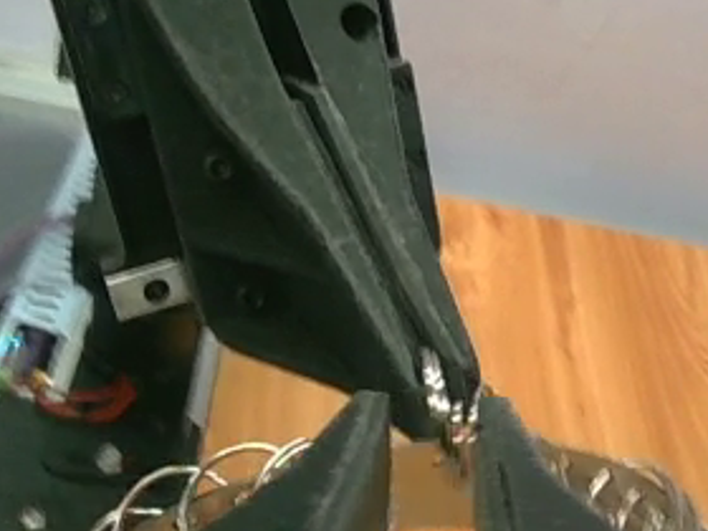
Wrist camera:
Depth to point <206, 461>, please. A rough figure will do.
Around 0.58 m
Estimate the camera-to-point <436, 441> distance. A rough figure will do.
Around 0.16 m
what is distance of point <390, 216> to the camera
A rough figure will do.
Around 0.18 m
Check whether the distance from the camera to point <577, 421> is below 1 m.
Yes
